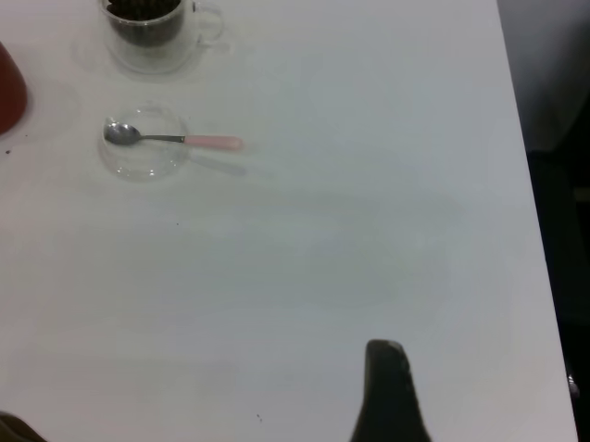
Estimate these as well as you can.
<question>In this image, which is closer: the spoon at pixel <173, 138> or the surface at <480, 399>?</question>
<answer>surface at <480, 399></answer>
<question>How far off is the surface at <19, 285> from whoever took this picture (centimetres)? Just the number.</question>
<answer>48.3</answer>
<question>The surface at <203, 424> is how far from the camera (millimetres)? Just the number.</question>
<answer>437</answer>
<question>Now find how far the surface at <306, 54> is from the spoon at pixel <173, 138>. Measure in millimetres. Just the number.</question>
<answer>182</answer>
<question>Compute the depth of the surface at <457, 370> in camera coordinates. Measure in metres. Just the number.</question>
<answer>0.469</answer>
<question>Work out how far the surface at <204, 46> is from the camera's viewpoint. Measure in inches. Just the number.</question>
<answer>24.8</answer>
